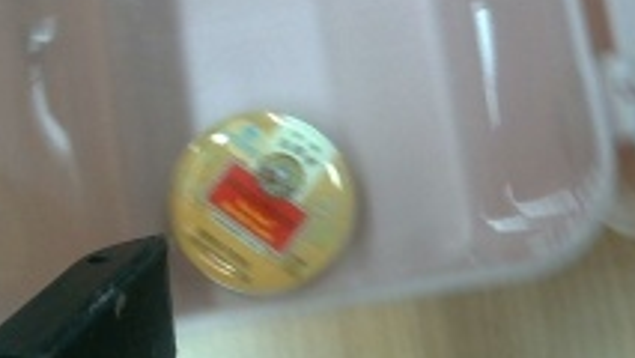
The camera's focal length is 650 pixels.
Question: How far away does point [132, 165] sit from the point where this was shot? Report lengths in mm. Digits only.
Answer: 278

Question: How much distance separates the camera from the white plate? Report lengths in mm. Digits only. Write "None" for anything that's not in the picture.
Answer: None

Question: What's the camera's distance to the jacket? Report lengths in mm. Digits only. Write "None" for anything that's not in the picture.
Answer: None

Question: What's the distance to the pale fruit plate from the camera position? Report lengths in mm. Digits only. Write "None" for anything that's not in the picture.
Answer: None

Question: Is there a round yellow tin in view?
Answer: yes

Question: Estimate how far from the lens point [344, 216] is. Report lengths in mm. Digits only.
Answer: 258

